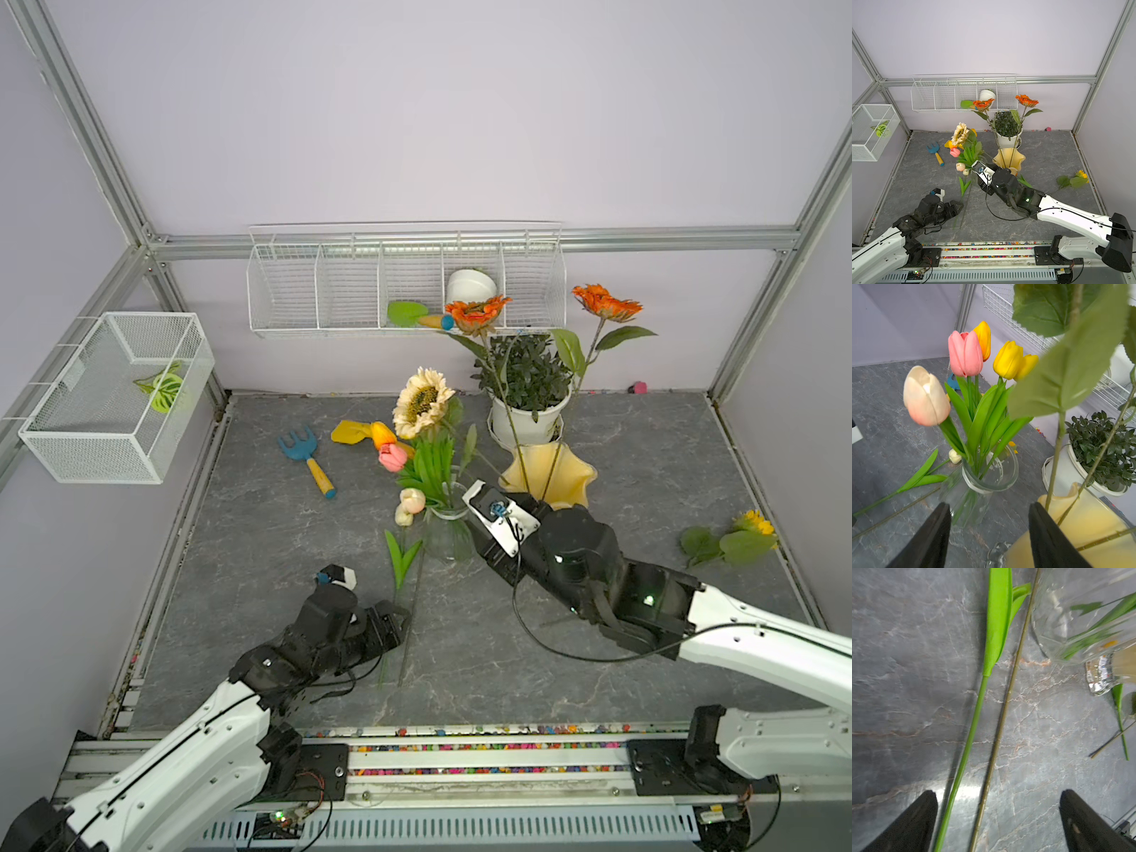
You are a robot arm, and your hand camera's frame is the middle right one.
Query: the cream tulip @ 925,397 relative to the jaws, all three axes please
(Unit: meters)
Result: left by 0.049, up by 0.049 and forward by 0.055
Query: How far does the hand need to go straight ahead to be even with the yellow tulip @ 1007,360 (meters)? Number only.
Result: 0.156
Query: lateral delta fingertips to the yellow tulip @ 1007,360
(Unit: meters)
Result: right by 0.024
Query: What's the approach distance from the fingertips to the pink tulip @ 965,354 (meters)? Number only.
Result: 0.106
